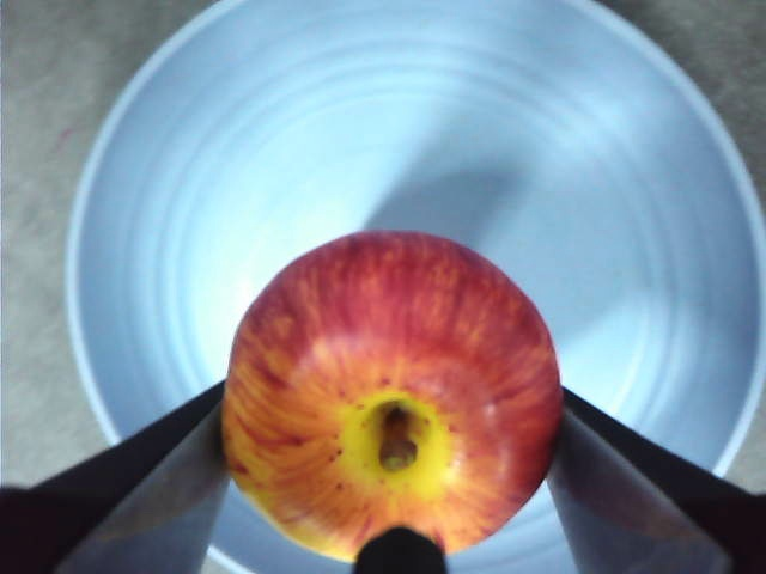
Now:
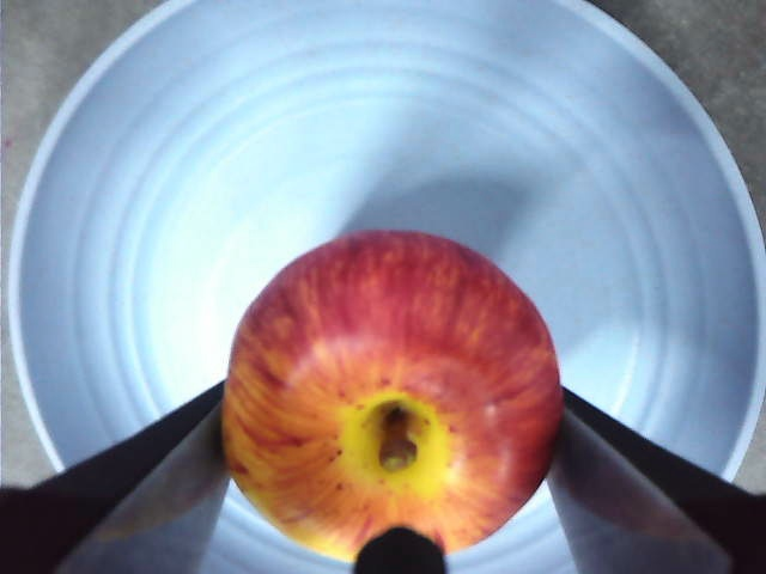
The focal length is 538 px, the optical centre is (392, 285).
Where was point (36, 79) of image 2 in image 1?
[91, 77]
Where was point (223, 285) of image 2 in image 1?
[258, 267]
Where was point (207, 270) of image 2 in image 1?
[244, 254]
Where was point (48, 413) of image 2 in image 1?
[100, 381]
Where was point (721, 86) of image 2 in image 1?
[723, 83]
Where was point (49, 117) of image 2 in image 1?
[103, 112]
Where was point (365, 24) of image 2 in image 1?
[393, 26]
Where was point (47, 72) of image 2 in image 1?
[101, 70]
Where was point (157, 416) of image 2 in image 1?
[196, 389]
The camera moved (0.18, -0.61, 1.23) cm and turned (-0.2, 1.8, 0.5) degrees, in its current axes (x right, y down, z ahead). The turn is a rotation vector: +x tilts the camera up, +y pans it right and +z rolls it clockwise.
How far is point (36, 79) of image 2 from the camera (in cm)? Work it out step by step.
In image 1: (91, 77)
Lens distortion: small
Corrected for the turn = (91, 77) rotated by (0.2, -1.8, -0.5) degrees = (66, 74)
Shift in x = 66 - 36 = 30 px
Pixels from centre = 66 - 392 = -326 px
Depth = (focal length * move right - pixels from centre * move ahead) / shift = (538 * 0.18 - (-326) * 1.23) / 30 = (96.84 - (-400.98)) / 30 = 497.82 / 30 = 16.6 cm
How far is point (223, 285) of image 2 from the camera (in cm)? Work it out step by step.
In image 1: (258, 267)
Lens distortion: small
Corrected for the turn = (258, 267) rotated by (0.2, -1.8, -0.5) degrees = (240, 266)
Shift in y = 266 - 285 = -19 px
Pixels from centre = 266 - 285 = -19 px
Depth = (focal length * move down - pixels from centre * move ahead) / shift = (538 * (-0.61) - (-19) * 1.23) / (-19) = (-328.18 - (-23.37)) / (-19) = -304.81 / (-19) = 16.0 cm
